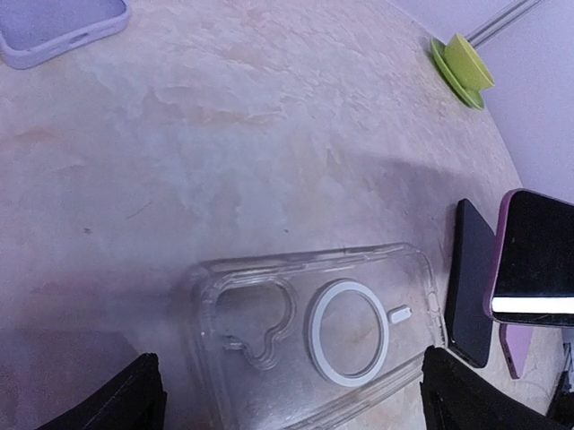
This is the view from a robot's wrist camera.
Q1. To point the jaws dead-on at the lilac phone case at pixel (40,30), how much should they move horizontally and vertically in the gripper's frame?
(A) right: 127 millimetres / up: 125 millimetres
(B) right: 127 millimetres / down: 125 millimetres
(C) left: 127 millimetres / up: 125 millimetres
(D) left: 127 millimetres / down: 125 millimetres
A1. (C)

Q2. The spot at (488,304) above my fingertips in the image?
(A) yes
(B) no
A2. (A)

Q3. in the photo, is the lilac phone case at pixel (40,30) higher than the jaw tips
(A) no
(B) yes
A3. (B)

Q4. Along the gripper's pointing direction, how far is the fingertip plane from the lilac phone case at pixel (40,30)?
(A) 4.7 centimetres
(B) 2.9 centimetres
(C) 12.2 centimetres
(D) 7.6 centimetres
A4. (D)

